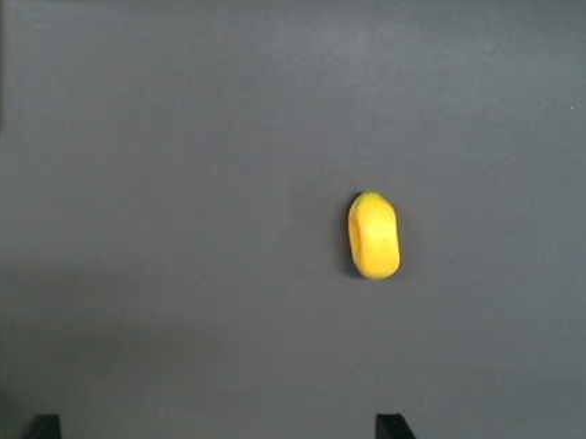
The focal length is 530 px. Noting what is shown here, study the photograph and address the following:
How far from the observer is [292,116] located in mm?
525

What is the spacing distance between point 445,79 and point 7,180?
0.439 meters

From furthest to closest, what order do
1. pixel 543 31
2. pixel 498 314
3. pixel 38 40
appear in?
pixel 498 314 → pixel 543 31 → pixel 38 40

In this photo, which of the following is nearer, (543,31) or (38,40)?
(38,40)

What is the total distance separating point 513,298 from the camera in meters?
0.584

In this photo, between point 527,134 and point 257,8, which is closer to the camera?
point 257,8

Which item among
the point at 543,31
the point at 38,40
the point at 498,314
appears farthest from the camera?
the point at 498,314

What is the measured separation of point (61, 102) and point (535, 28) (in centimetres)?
46.2

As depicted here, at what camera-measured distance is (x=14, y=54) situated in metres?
0.484

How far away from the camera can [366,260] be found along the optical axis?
20.24 inches

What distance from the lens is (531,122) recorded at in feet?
1.819

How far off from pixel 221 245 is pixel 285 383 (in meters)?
0.167

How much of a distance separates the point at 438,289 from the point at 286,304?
0.161 metres

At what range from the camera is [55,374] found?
0.537 m

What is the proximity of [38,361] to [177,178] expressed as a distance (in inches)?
9.62

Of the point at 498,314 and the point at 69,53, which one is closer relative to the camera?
the point at 69,53

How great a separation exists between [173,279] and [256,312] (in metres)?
0.093

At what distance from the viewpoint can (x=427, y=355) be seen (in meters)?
0.583

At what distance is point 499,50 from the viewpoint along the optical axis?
53.9 centimetres

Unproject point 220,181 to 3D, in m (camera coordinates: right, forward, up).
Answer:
(-0.073, 0.526, 0.037)

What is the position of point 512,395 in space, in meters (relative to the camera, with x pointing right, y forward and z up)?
(0.241, 0.602, -0.196)

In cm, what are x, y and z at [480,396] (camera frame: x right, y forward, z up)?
(20.6, 59.8, -19.7)

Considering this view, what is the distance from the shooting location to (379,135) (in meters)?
0.538
